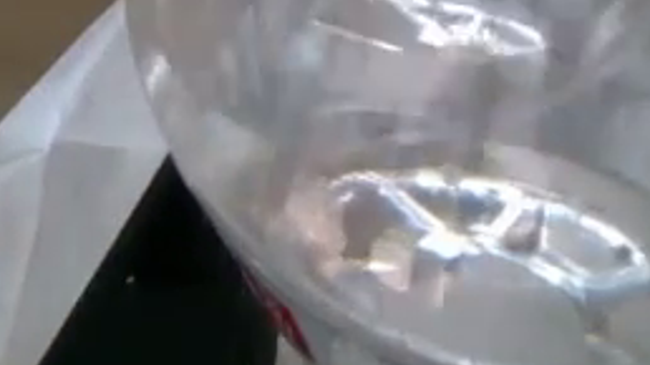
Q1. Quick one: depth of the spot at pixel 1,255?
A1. 330 mm

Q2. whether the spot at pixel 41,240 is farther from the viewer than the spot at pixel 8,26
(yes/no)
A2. no

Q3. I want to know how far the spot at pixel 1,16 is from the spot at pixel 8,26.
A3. 14 mm

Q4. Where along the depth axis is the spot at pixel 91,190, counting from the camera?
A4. 347 mm

